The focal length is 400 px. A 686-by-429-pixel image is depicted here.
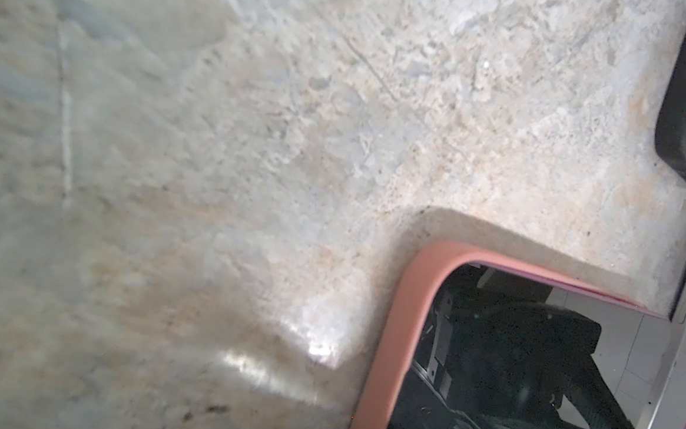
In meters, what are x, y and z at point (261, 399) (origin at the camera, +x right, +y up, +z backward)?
(-0.017, -0.037, -0.083)

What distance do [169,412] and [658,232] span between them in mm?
210

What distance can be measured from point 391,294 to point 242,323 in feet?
0.123

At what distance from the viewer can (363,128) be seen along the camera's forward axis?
8.4 centimetres

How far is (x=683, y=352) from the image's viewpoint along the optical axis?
0.213 m

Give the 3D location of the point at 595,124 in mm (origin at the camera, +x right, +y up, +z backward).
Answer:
(85, 28, -132)

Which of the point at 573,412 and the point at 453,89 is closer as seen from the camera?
the point at 453,89

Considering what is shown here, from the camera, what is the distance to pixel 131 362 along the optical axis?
0.224 feet

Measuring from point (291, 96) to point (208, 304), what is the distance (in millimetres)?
39

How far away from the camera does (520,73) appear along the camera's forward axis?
107 millimetres

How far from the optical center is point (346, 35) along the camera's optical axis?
0.078 metres

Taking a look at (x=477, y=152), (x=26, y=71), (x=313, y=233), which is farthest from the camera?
(x=477, y=152)

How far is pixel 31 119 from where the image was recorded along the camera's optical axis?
5.6cm

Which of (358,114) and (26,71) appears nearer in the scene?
(26,71)

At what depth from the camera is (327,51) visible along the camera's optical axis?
0.076 meters

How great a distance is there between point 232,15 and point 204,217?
0.104 feet

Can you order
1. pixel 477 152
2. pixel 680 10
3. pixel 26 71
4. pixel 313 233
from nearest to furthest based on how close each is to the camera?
pixel 26 71, pixel 313 233, pixel 477 152, pixel 680 10

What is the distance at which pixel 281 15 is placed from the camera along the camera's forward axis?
2.78 inches

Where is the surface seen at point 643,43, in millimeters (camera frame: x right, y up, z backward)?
(107, 56, -138)

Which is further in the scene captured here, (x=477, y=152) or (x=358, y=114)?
(x=477, y=152)

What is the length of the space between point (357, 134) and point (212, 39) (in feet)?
0.105

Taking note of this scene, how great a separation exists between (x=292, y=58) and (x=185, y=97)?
0.020m

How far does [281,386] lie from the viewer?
0.281 ft
